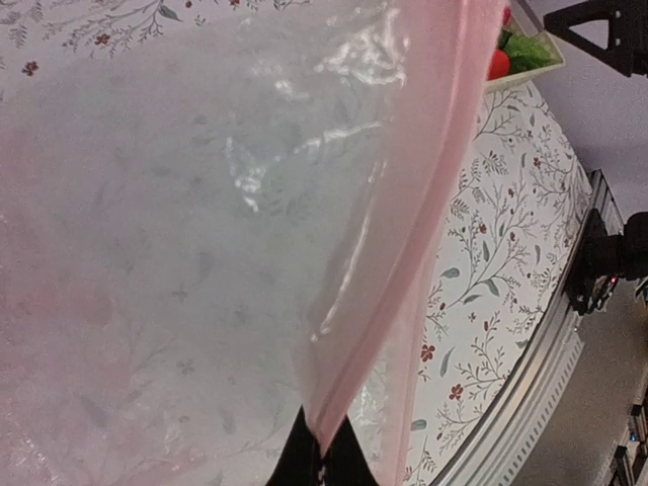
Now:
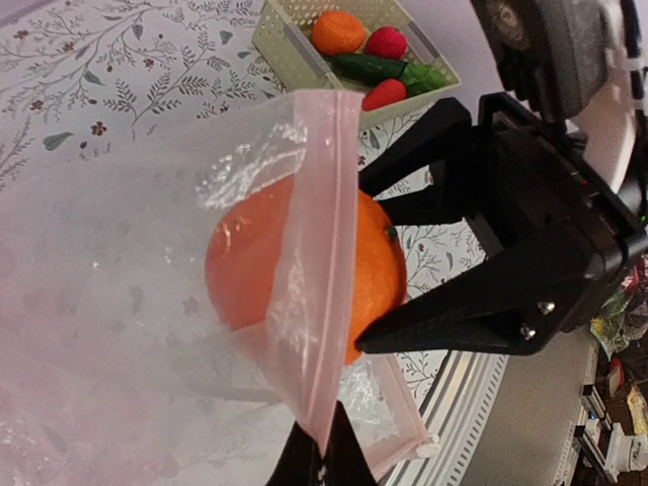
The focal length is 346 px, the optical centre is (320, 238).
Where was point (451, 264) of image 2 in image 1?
[538, 258]
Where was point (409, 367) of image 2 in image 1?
[484, 365]
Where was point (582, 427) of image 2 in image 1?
[623, 448]
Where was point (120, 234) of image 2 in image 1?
[192, 187]
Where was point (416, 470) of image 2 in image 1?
[469, 474]
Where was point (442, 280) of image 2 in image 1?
[529, 275]
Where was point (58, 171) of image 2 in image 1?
[123, 112]
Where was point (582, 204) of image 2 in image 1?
moved
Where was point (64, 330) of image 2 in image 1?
[116, 292]
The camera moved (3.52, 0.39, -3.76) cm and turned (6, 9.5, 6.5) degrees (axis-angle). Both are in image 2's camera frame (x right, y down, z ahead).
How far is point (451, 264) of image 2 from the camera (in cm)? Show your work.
Match in image 1: (538, 258)
Lens distortion: too large to triangulate
Estimated depth ≈ 47.1 cm
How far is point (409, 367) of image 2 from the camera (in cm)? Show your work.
Match in image 1: (484, 365)
Lens distortion: too large to triangulate
Estimated depth ≈ 38.1 cm
